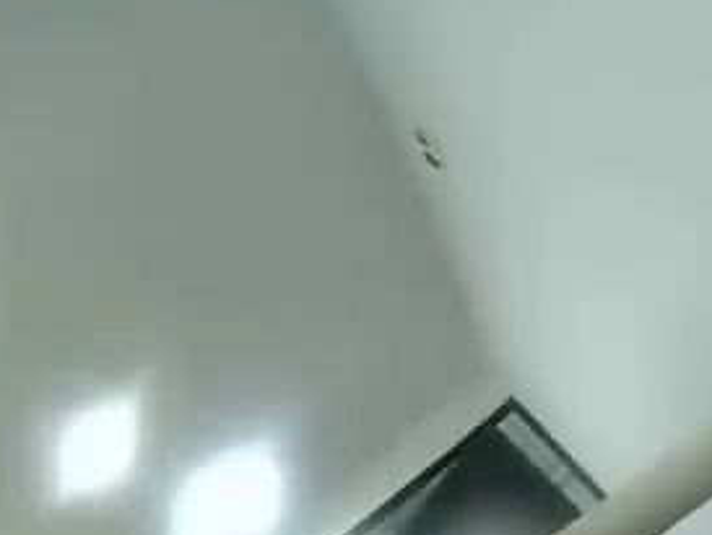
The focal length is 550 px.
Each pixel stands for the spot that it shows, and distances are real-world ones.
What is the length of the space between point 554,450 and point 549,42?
2.363 m

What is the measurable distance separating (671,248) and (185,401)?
66.41 inches

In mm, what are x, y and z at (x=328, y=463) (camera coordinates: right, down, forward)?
(-138, 940, 2532)

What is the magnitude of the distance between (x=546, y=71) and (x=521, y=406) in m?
2.323

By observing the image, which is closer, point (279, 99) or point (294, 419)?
point (279, 99)

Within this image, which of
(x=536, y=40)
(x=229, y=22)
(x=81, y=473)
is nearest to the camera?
(x=536, y=40)

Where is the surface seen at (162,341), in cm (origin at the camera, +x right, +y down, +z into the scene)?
(-65.7, 22.9, 177.7)

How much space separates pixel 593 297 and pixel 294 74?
41.08 inches

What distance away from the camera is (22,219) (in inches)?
53.36

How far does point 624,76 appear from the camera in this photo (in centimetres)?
75.4

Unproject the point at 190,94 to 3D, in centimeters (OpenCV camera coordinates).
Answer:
(-45.2, -49.5, 143.8)

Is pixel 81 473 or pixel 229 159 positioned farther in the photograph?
pixel 81 473

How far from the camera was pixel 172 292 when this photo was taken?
1.714m

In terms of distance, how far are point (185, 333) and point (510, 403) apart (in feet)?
6.237

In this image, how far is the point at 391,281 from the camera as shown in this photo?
2.161 metres

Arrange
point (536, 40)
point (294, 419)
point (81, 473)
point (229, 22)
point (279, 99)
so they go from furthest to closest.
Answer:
point (294, 419) > point (81, 473) > point (279, 99) > point (229, 22) > point (536, 40)

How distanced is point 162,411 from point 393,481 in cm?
149.2

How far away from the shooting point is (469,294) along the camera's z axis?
94.50 inches

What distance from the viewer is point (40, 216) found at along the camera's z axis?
1.380 meters

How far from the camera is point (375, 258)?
2.064 metres

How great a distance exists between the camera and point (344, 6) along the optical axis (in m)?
1.458

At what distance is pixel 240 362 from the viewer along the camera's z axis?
1.988 meters

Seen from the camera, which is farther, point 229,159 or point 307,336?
point 307,336
